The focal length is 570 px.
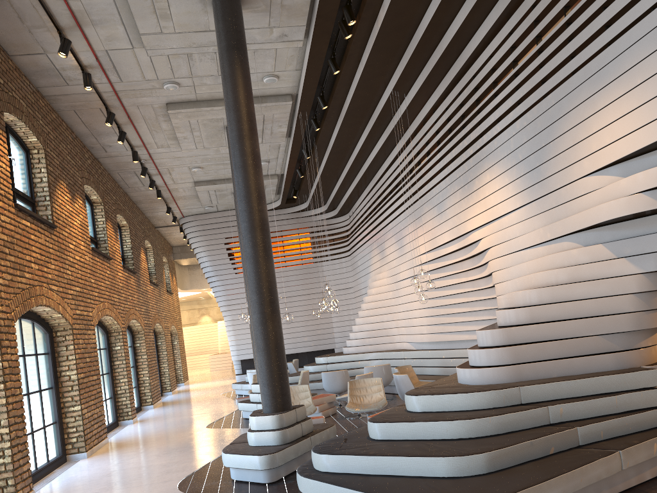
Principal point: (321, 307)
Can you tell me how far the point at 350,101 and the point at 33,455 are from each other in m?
7.96

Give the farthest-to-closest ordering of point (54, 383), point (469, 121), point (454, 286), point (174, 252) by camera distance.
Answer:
1. point (174, 252)
2. point (454, 286)
3. point (54, 383)
4. point (469, 121)

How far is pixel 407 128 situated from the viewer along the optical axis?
11306 mm

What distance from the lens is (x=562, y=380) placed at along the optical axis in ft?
17.1

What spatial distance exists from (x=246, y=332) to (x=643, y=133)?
1622 cm

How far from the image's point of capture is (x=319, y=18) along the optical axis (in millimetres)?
7881

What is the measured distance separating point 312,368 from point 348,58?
25.7 feet

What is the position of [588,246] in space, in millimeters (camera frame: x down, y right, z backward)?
(-626, 2736, -5815)

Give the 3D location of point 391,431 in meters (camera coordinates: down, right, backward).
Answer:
(1.14, 0.64, -5.22)

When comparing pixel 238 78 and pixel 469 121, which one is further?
pixel 469 121

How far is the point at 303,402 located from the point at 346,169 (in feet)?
24.3

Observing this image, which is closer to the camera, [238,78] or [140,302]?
[238,78]

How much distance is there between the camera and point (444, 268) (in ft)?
35.0

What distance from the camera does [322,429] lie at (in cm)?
744

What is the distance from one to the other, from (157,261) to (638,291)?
1757cm

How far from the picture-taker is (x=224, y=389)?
762 inches

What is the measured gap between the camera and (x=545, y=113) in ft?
21.0

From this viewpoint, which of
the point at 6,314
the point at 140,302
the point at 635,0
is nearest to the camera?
the point at 635,0

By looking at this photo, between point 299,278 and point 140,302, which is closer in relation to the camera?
point 140,302

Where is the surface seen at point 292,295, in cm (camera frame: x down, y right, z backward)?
(-42, -101, -1972)

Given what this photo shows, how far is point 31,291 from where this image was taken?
26.0 ft

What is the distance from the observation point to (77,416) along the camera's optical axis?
9.52 metres

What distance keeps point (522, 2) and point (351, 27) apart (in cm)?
266
